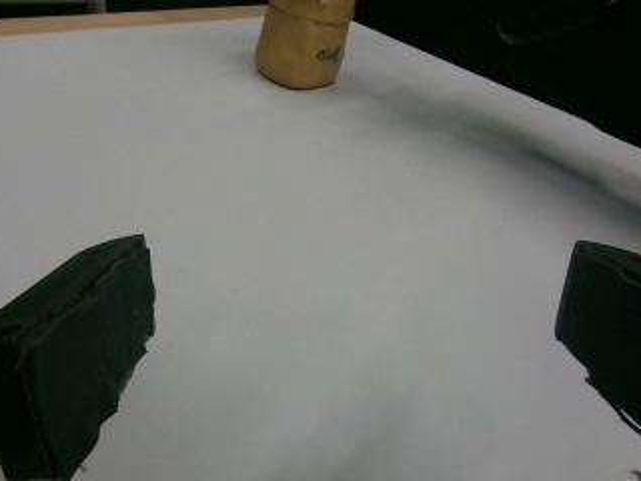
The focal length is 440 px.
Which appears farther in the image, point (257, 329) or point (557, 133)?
point (557, 133)

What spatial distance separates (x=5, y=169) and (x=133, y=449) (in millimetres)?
174

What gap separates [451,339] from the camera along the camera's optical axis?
0.685 feet

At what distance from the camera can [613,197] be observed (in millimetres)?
380

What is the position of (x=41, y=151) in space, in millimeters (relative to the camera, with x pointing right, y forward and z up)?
(-160, 246, 51)

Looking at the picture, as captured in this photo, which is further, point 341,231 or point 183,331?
point 341,231

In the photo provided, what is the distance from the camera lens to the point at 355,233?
0.834 ft

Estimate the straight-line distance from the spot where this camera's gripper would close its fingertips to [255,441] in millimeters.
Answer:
78

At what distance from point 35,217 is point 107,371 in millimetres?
171

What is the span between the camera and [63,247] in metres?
0.195

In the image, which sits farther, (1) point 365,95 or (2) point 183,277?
(1) point 365,95

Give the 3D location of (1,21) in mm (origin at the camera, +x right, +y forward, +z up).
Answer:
(-309, 413, 212)

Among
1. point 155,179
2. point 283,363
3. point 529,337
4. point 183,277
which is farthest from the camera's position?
point 155,179

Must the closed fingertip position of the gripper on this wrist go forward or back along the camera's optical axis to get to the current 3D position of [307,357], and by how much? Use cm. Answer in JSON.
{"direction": "forward", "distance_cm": 6.8}

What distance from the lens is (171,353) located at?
16.8 cm

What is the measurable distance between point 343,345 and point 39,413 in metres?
0.144

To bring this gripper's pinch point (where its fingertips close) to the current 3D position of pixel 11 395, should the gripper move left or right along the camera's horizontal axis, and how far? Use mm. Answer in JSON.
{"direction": "left", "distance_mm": 48}

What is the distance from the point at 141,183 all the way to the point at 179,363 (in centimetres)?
12.1

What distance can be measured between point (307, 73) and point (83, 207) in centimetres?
24.0

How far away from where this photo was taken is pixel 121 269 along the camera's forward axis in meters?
0.076

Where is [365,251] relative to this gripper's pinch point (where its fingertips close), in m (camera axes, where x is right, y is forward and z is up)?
(0.017, 0.131, 0.001)

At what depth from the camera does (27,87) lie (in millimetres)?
295

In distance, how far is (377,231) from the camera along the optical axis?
0.262m

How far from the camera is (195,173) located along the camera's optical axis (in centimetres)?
26.3

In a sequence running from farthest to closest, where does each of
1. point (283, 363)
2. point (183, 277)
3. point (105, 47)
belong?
point (105, 47) → point (183, 277) → point (283, 363)

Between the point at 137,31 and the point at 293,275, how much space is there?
347 millimetres

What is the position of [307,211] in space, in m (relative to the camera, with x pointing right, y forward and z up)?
(-0.008, 0.261, 0.017)
